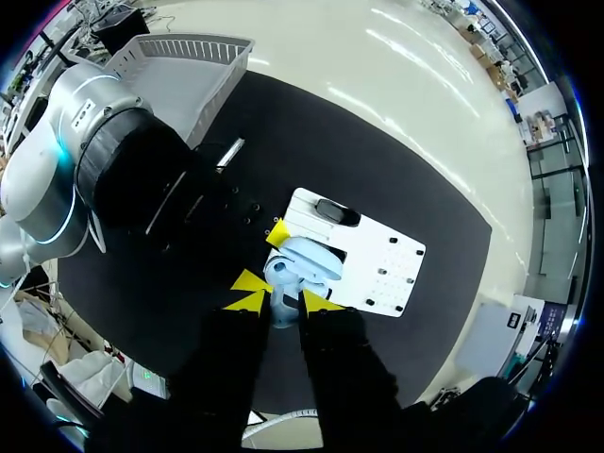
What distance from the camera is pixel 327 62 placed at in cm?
34.0

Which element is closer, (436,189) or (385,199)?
(385,199)

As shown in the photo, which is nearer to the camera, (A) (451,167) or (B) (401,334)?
(B) (401,334)

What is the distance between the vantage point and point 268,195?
30.8 cm

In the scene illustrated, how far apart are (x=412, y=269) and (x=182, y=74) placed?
626 mm

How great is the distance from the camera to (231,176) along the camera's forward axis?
11.83 inches

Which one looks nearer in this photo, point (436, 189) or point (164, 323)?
point (164, 323)

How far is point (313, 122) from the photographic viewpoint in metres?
0.33

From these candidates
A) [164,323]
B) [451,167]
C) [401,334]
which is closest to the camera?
[164,323]

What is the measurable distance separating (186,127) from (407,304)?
1.820ft

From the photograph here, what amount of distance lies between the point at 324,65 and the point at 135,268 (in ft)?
1.81

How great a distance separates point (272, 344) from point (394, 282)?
0.828 ft

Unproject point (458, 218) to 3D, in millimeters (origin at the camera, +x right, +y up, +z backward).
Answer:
(430, 4, -379)

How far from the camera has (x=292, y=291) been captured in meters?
0.13

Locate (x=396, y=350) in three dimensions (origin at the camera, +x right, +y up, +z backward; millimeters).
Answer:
(246, -302, -341)

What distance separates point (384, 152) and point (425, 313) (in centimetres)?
37.8

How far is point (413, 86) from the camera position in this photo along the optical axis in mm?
380

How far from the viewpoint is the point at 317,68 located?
0.34 metres

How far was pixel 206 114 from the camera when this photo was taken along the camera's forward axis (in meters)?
0.26

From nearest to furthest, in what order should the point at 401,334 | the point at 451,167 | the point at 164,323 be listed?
the point at 164,323 → the point at 401,334 → the point at 451,167

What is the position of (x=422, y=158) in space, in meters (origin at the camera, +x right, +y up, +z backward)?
(0.296, 0.140, -0.363)

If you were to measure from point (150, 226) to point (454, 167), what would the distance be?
0.62 metres

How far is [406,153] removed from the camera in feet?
1.17
